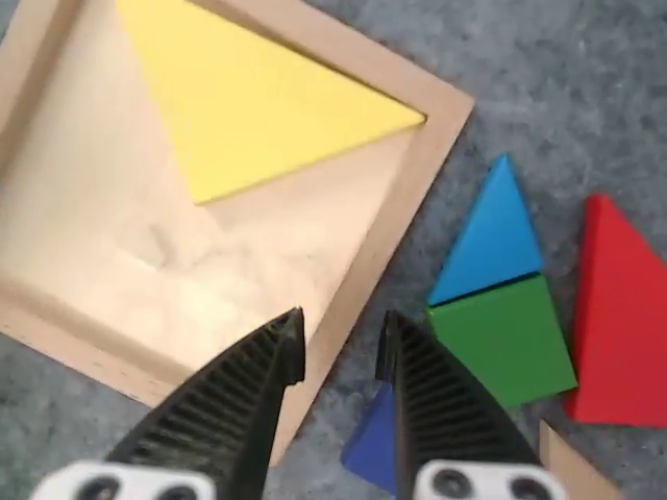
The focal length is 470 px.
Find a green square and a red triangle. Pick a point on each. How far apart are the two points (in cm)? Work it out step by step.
Green square: at (505, 338), depth ≈ 13.7 cm
Red triangle: at (620, 314), depth ≈ 13.5 cm
Difference in the image plane ≈ 3.3 cm
Depth difference = 13.7 - 13.5 = 0.2 cm
Straight-line distance = sqrt(difference in the image plane^2 + depth difference^2) = sqrt(3.3^2 + 0.2^2) = 3.3 cm
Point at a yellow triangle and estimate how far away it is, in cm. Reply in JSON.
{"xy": [251, 109], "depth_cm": 13.1}
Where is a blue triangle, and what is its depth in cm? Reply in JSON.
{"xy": [490, 234], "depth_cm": 13.3}
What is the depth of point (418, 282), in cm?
14.3
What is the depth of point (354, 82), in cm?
13.0
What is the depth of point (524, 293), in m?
0.13
